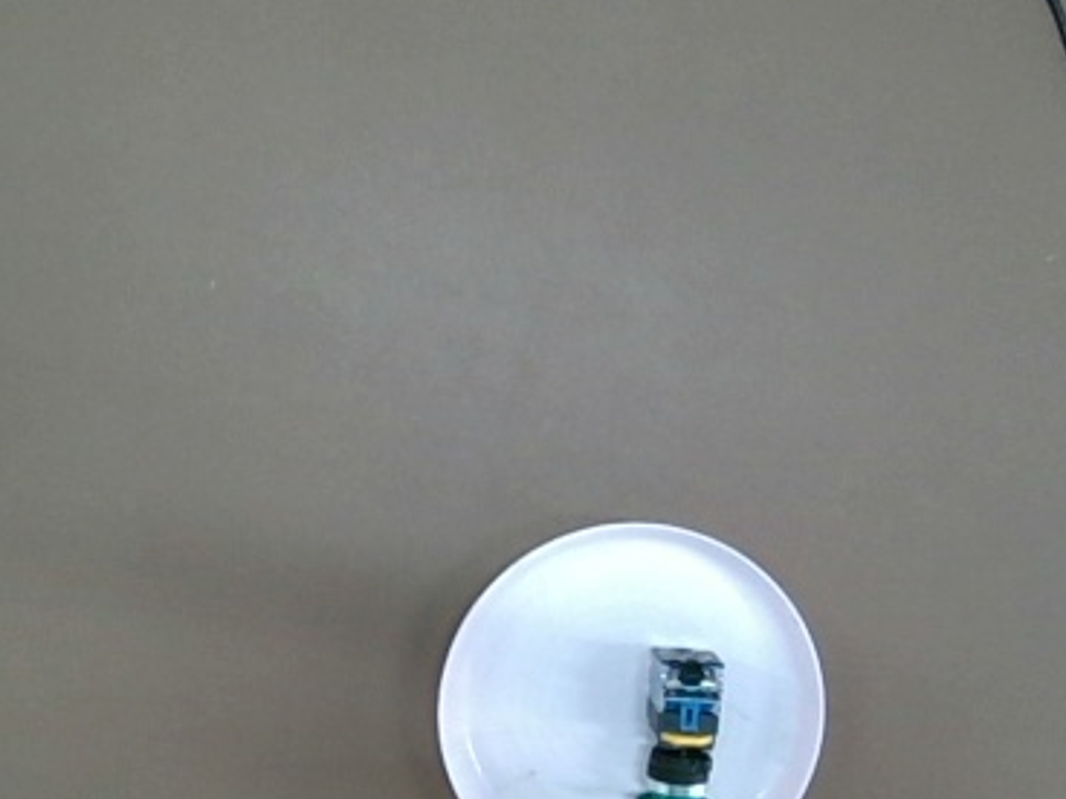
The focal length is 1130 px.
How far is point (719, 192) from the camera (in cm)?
53.1
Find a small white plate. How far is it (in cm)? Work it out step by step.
Pixel: (543, 710)
Edge pixels: (438, 712), (824, 712)
Apparent size = 824 - 438 = 386 px
True size ~ 18.7 cm
Distance = focal length * true size / apparent size = 1130 * 18.7 / 386 = 54.7 cm
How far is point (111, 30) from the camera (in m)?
0.52
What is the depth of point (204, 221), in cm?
52.9
